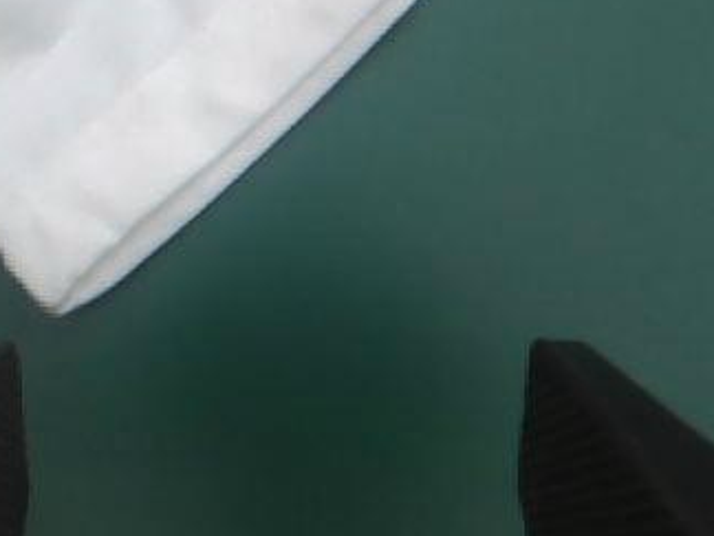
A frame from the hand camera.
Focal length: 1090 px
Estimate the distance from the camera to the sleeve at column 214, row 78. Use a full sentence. Measured from the camera, the sleeve at column 214, row 78 is 220 mm away.
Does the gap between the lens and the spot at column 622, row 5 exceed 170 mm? yes
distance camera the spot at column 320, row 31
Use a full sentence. The camera is separated from the spot at column 320, row 31 by 221 mm.
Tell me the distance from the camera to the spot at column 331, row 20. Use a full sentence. The z-distance from the camera to the spot at column 331, row 20 is 221 mm.
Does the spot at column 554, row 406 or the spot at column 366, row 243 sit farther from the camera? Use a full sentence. Between the spot at column 554, row 406 and the spot at column 366, row 243, the object deeper in the scene is the spot at column 366, row 243.
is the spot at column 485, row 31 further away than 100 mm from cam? yes
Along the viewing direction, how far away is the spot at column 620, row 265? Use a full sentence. In camera coordinates, the spot at column 620, row 265 has a depth of 228 mm.
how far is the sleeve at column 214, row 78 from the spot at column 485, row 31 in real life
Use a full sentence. distance from the spot at column 485, row 31 to the sleeve at column 214, row 78 is roughly 57 mm
